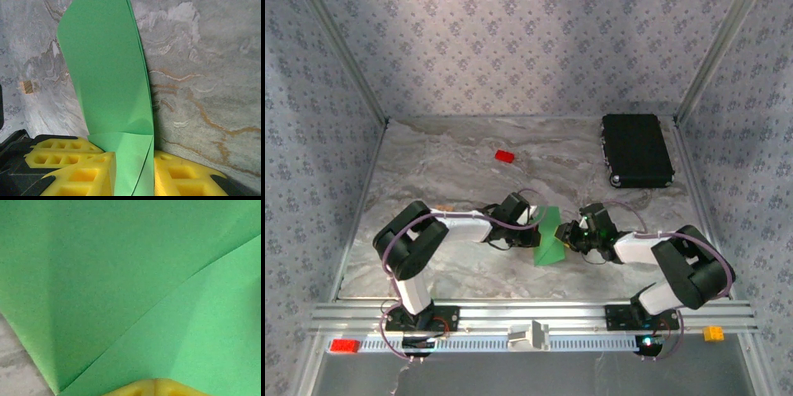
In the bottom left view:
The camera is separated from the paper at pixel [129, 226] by 3.1 inches.
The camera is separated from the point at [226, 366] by 4.2 inches.
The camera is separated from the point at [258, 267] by 4.2 inches.
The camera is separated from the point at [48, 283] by 2.8 inches.
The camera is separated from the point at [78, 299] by 3.0 inches.
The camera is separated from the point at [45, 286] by 2.8 inches.
